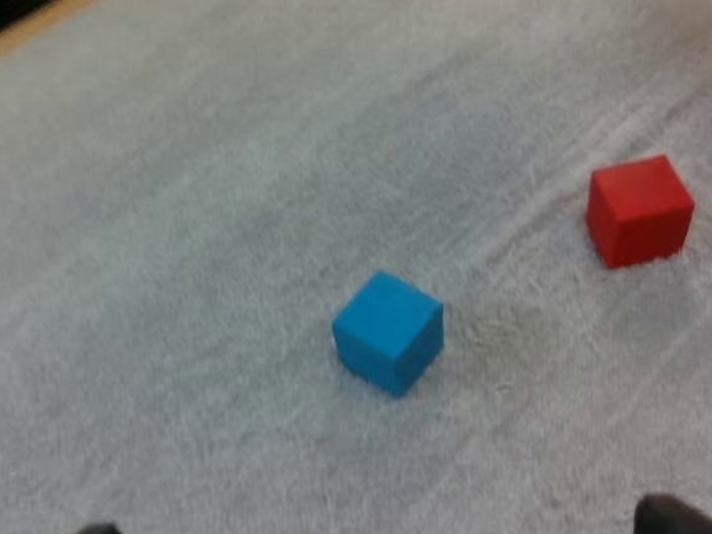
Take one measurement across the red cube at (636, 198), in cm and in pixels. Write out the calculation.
Physical size ≈ 5.2 cm
Endpoints: (628, 163), (651, 260)
Size in the image = √((651 − 628)² + (260 − 163)²) = 100 px
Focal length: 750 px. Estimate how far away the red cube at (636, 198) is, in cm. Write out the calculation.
Distance = focal length × physical size ÷ size in the image = 750 × 5.2 ÷ 100 = 39.0 cm
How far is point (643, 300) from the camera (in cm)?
39.1
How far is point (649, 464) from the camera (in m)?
0.346
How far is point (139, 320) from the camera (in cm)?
44.9
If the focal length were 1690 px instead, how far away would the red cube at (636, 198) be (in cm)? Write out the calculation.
Distance = focal length × physical size ÷ size in the image = 1690 × 5.2 ÷ 100 = 87.9 cm
